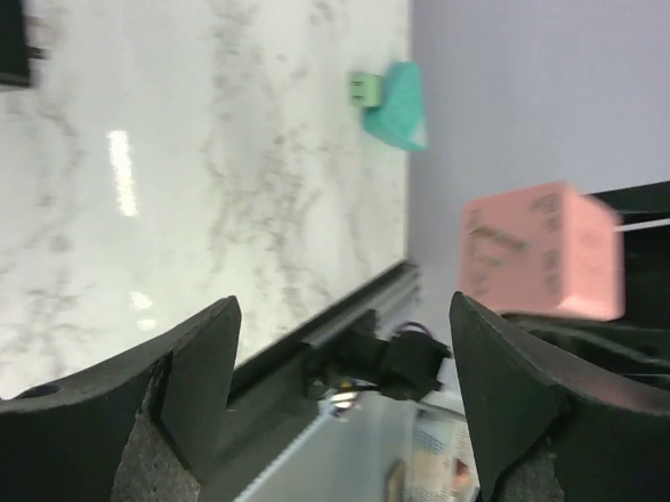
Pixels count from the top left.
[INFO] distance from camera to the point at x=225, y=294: 0.443 m
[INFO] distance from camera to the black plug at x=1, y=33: 0.212 m
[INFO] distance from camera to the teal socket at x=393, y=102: 0.635 m
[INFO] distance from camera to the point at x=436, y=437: 0.967 m
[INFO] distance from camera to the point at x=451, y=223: 0.849 m
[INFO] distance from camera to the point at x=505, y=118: 0.750 m
